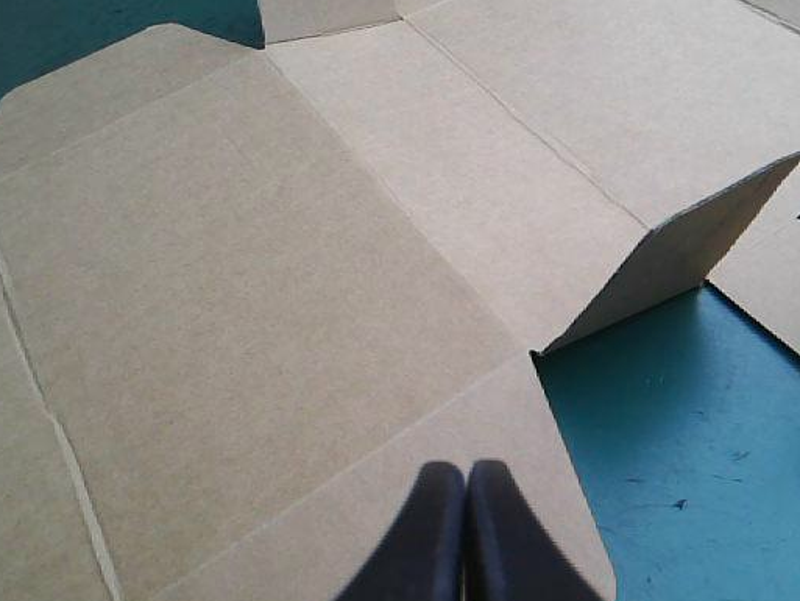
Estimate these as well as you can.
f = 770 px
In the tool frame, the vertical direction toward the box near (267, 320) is down.
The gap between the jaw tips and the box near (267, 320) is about 24.6cm.
